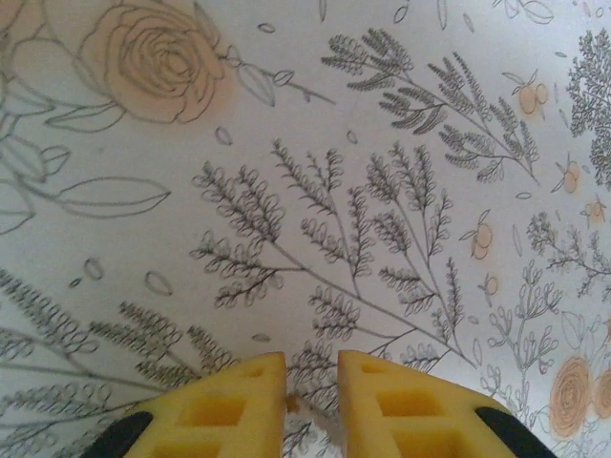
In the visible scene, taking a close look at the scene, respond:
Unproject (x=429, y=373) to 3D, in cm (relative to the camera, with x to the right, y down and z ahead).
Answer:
(4.2, 5.0, 12.8)

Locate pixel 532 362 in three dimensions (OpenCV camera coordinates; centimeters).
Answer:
(9.7, 5.8, 16.0)

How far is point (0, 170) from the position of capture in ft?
0.222

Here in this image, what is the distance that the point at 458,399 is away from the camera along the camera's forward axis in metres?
0.067

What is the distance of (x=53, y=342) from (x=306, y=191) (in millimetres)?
65

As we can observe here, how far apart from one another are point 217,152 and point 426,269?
7.8 cm

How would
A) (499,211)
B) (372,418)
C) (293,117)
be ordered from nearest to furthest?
(372,418), (293,117), (499,211)

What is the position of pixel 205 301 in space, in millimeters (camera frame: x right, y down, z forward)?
(-24, 17, 88)

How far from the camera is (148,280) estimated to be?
8.1 centimetres

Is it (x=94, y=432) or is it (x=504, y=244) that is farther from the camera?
(x=504, y=244)

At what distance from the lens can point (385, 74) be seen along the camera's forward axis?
112mm

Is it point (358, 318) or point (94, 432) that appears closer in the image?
point (94, 432)

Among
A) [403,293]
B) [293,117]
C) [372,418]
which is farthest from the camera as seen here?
[403,293]

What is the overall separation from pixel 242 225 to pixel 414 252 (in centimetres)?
6.0

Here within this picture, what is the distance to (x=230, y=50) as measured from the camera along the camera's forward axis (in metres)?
0.088

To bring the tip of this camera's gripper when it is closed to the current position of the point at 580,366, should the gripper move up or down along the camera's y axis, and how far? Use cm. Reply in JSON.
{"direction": "down", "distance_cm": 3.3}

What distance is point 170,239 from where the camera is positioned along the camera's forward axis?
3.27 inches

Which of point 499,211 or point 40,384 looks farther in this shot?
point 499,211

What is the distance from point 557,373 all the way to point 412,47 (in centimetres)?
16.0

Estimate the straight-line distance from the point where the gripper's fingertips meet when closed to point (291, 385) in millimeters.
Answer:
12

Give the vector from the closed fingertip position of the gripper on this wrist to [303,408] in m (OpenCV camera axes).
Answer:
(-0.003, 0.014, 0.010)

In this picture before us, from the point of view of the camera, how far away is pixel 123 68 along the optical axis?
77mm

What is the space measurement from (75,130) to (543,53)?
17.4cm

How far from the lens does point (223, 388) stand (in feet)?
0.237

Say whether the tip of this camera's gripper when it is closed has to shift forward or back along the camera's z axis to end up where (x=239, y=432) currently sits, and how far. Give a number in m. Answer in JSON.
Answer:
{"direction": "back", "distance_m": 0.034}

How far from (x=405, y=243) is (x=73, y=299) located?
0.297 ft

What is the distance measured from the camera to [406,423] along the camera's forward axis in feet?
0.199
